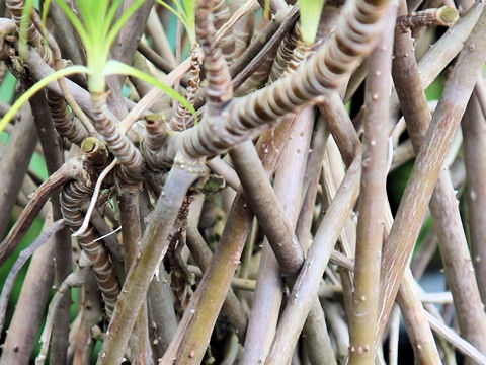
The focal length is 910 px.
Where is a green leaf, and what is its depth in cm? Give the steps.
Pixel: (149, 79)
Edges: (108, 62), (196, 113)
Span in pixels = sqrt((196 - 108)^2 + (113 - 62)^2) = 102 px
Actual span: about 18.0 cm
Distance = focal length * actual span / span in pixels = 910 * 18.0 / 102 = 160.6 cm
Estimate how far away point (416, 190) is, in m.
2.344
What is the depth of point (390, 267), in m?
2.314
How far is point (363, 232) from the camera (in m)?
2.111
